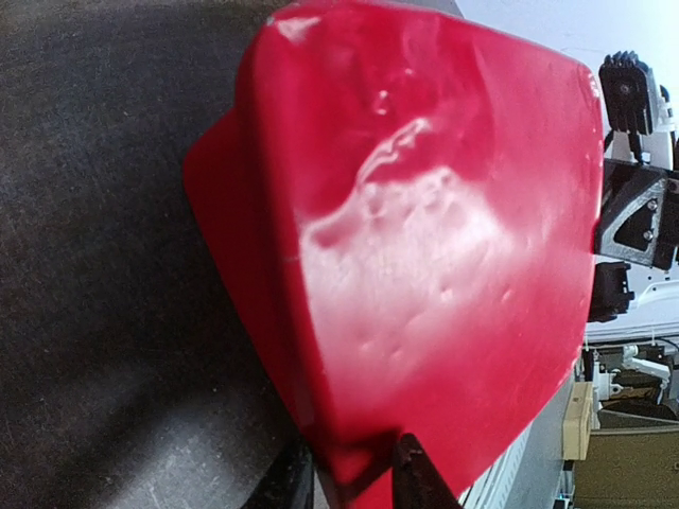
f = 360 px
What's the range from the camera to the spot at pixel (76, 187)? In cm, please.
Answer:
9.6 centimeters
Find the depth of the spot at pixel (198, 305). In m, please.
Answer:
0.126 meters
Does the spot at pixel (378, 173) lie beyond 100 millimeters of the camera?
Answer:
no
